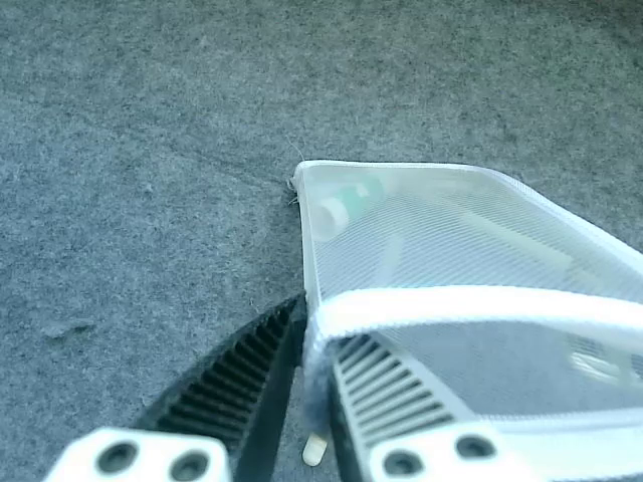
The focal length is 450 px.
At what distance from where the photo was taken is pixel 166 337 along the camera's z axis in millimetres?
276

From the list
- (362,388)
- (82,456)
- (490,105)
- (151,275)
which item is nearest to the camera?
(82,456)

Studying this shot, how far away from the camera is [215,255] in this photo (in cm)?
28.6

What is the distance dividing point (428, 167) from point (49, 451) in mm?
285

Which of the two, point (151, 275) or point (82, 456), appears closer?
point (82, 456)

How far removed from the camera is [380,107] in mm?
306

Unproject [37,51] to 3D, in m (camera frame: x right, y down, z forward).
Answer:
(-0.197, -0.131, 0.315)

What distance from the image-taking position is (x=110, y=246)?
11.30 inches

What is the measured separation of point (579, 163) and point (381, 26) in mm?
162

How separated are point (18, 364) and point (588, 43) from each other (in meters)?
0.426

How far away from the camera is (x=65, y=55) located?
314 millimetres

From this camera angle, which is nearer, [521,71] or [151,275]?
[151,275]

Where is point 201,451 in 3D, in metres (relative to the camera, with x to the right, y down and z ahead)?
(-0.019, 0.034, 0.073)

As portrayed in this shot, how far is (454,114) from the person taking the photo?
0.305m

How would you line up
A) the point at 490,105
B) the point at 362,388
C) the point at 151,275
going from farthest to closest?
the point at 490,105 → the point at 151,275 → the point at 362,388

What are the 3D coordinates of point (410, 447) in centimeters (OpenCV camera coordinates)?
(1.4, 3.4, 7.4)

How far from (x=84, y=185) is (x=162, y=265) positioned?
0.246 feet

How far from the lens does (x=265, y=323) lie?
12.5cm

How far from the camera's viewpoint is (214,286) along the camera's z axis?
28.2cm

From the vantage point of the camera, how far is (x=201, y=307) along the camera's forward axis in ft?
0.916

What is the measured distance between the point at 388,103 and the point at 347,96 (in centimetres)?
2.8

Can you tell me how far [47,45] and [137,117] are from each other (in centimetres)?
8.6

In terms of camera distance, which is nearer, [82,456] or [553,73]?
[82,456]
